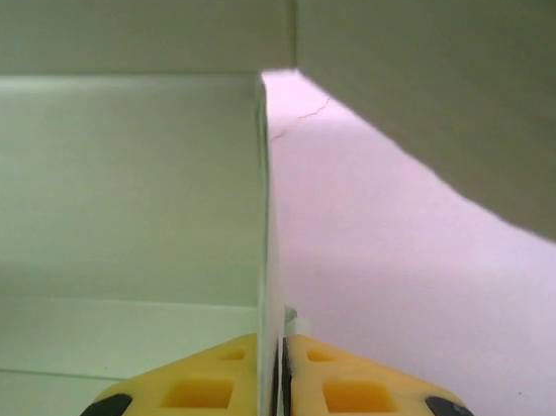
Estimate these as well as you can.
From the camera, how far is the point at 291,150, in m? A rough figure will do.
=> Looks like 0.21 meters.
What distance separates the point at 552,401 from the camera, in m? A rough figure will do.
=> 0.14 meters or so.
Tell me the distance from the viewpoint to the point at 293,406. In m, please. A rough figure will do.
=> That's 0.06 meters.
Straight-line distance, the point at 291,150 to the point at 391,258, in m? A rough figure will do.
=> That's roughly 0.08 meters.
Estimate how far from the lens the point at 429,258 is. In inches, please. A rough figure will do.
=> 7 inches.
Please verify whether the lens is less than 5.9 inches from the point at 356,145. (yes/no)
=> no
